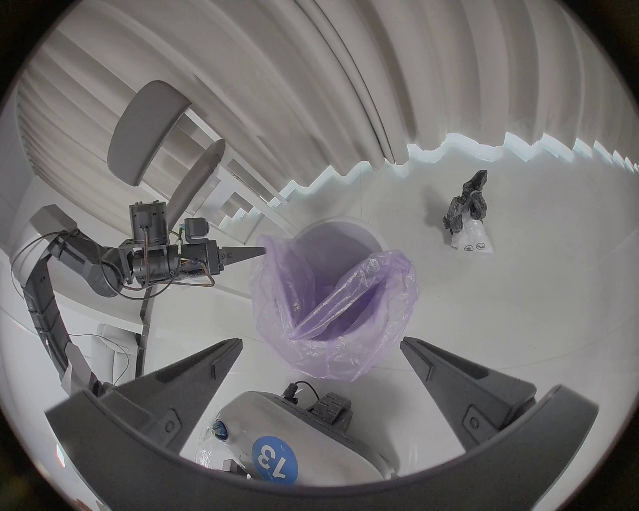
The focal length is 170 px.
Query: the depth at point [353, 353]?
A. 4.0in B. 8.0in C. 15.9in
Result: B.
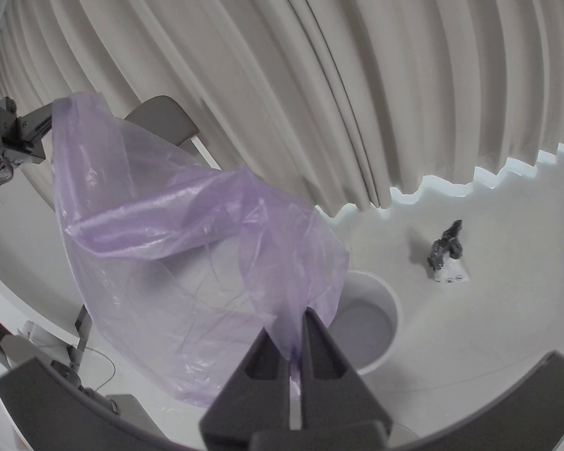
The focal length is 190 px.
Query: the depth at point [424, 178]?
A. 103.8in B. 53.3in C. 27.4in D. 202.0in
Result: C.
